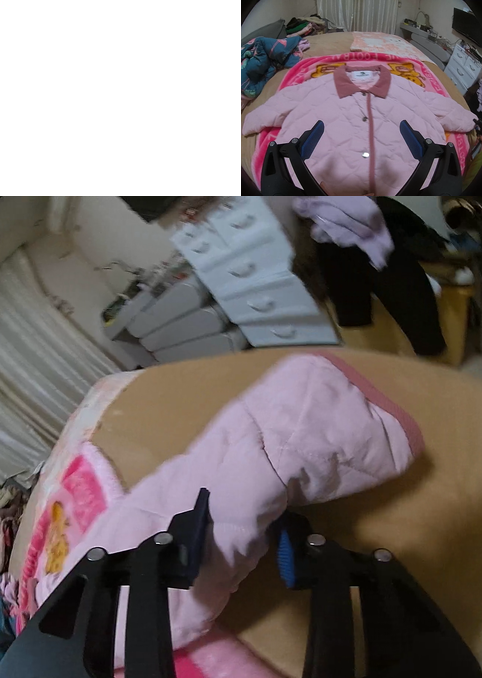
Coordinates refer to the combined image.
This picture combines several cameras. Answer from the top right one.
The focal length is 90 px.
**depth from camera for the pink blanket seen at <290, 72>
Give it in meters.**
approximately 0.410 m

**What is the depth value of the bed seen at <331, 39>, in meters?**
approximately 0.921 m

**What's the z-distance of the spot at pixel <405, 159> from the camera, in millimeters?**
approximately 169 mm

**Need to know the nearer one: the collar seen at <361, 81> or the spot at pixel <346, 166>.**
the spot at pixel <346, 166>

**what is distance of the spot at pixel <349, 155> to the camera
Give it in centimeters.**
approximately 18.4 cm

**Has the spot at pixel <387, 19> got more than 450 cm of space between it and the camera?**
no

